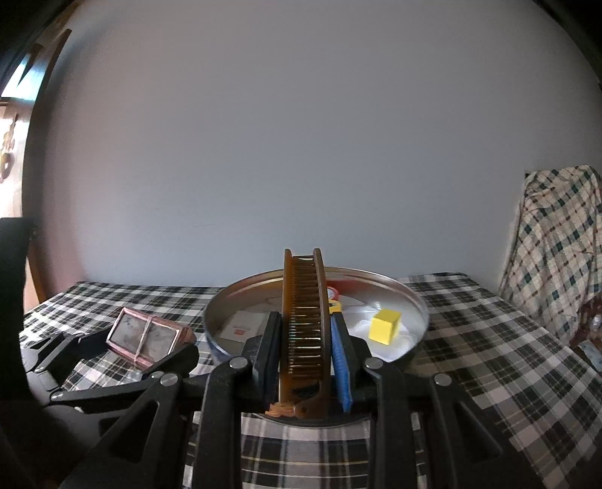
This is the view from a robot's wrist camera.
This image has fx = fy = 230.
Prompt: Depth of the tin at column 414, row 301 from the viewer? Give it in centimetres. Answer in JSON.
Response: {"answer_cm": 26.8}

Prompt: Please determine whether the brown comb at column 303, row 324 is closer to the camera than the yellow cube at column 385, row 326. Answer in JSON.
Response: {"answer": true}

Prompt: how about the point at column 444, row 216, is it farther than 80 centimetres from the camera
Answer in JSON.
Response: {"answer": false}

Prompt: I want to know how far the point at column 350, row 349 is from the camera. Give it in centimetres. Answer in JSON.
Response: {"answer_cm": 8.6}

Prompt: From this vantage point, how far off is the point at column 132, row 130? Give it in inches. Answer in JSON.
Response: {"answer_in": 15.4}

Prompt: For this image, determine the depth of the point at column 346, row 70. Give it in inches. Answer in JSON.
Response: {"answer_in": 13.9}

